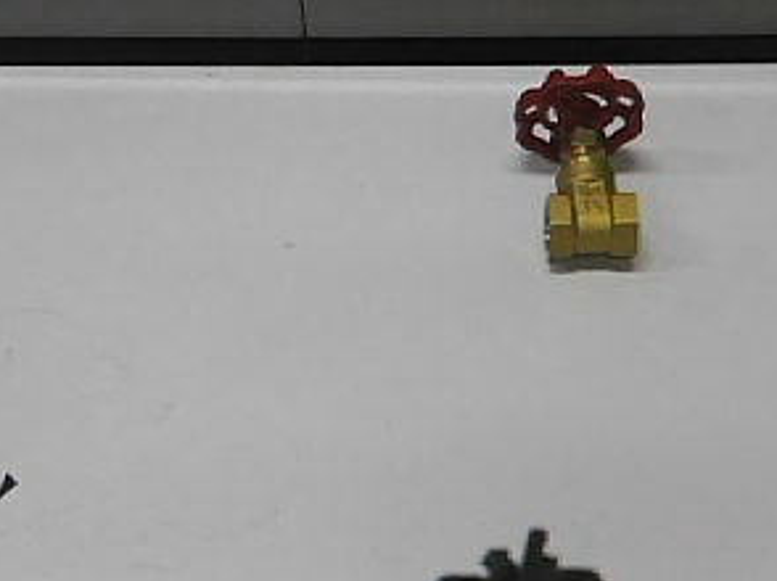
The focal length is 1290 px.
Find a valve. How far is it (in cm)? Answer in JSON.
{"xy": [574, 122], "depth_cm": 50.7}
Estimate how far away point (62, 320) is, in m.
0.46
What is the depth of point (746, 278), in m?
0.49
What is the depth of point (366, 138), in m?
0.54
